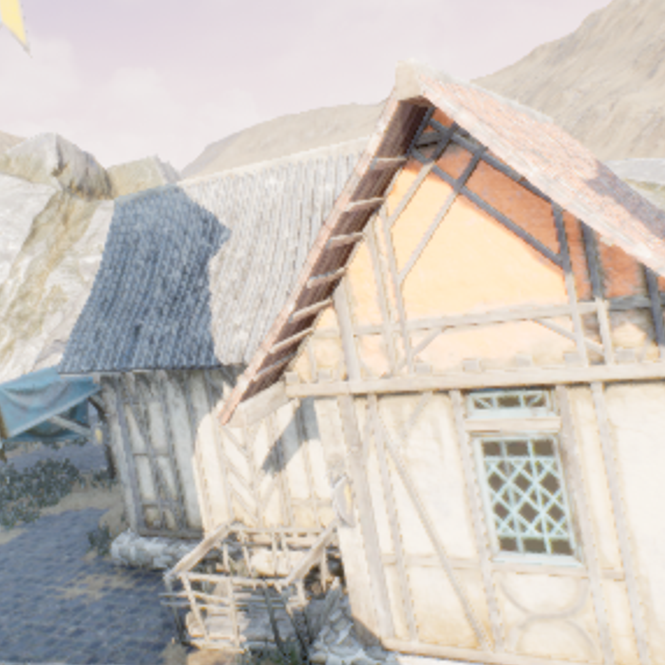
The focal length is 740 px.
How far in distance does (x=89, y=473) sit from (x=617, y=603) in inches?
558

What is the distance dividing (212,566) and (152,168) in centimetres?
3231

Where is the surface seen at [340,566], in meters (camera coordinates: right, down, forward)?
(0.02, 3.30, 11.34)

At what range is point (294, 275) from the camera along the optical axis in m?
11.7

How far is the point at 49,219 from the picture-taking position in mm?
34805

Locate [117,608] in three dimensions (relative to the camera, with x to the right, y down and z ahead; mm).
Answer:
(-3332, 4116, 11449)

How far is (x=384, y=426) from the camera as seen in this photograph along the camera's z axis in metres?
8.34

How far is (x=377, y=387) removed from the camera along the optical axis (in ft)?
26.3

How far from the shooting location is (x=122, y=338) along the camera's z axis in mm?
12376

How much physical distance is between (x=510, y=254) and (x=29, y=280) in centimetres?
3003

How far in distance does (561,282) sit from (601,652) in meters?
3.61

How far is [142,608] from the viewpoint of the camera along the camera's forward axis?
11.4m

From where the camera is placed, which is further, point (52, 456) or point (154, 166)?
point (154, 166)

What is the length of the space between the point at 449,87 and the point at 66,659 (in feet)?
28.8

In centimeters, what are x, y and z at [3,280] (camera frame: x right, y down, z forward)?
(-1513, -245, 3218)

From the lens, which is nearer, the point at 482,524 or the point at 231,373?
the point at 482,524

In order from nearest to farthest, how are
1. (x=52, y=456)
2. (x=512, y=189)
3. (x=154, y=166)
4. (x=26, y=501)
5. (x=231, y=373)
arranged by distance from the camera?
(x=512, y=189) < (x=231, y=373) < (x=26, y=501) < (x=52, y=456) < (x=154, y=166)

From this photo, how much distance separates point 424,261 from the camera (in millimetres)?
7623

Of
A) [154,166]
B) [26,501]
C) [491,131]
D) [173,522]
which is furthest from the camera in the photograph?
[154,166]

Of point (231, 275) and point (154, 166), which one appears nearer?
point (231, 275)

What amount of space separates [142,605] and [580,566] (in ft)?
21.6

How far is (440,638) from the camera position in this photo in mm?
8620

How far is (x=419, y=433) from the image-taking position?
27.0ft
